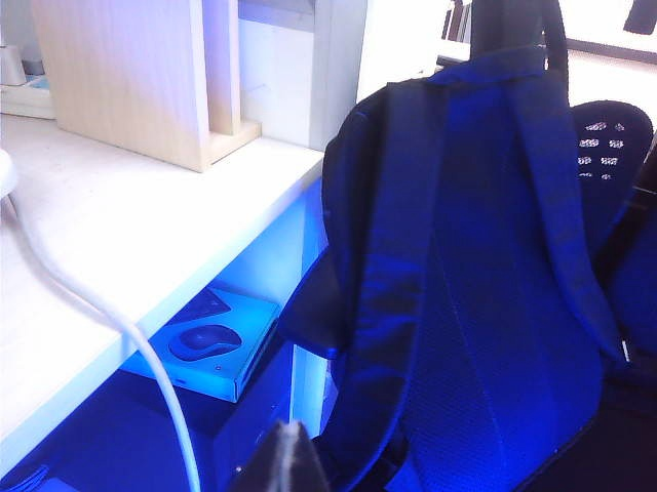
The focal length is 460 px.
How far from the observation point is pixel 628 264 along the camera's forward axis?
1.987 feet

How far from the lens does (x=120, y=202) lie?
435 mm

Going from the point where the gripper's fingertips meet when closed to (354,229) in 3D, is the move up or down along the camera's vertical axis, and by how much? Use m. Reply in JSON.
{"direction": "up", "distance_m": 0.054}

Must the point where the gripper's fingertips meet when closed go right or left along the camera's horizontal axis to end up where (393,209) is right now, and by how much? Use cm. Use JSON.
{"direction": "right", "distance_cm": 5.8}

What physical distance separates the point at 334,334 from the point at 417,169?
0.173 m

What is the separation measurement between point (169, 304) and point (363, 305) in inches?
6.33

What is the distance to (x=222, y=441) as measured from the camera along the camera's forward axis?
1.984 ft

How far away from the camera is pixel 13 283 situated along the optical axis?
335 mm

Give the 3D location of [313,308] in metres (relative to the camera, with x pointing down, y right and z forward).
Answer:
(0.062, -0.024, 0.472)

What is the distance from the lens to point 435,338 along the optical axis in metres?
0.457

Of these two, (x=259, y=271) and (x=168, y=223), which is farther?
(x=259, y=271)

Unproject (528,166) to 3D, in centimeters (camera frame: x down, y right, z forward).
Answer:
(-8.3, 19.6, 48.0)

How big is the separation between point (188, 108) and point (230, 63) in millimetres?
71

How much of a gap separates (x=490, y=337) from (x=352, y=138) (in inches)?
9.95

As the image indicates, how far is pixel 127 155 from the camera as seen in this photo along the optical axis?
0.511 meters

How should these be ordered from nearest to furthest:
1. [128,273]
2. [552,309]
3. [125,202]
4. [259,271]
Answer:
1. [128,273]
2. [125,202]
3. [552,309]
4. [259,271]

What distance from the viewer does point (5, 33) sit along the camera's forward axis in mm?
611

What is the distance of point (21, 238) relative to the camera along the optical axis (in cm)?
37.6

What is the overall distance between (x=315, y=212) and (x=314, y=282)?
146 millimetres

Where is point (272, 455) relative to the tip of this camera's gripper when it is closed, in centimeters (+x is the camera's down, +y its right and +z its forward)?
(-0.1, -0.2, -1.2)

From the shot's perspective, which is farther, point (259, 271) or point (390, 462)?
point (259, 271)

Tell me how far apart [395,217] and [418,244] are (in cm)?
3.2

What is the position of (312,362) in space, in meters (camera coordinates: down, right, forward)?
(0.198, -0.042, 0.798)

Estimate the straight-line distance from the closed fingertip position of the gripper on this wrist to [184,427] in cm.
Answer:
26.2

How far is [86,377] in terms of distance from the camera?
11.39 inches

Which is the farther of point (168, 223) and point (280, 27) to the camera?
point (280, 27)

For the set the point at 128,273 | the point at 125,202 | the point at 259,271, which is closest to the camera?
the point at 128,273
